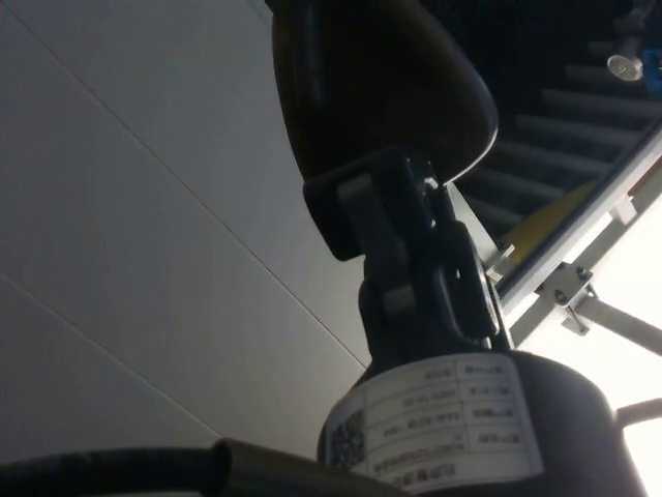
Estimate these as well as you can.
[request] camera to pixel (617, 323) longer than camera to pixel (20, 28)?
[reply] yes
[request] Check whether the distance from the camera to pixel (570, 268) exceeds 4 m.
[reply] no
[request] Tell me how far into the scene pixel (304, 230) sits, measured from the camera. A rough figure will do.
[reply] 1.6 m
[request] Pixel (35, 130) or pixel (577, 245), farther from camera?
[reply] pixel (577, 245)
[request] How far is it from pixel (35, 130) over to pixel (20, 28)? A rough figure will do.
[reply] 0.2 m
